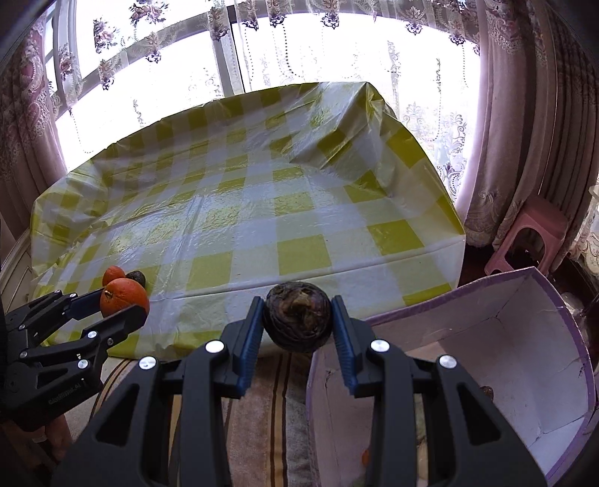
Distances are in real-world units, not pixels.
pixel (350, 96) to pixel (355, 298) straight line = 35.2 cm
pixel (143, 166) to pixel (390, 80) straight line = 85.3 cm
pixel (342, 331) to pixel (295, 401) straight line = 14.0 cm
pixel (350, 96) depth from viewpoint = 34.7 cm
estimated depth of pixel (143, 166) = 55.5 cm
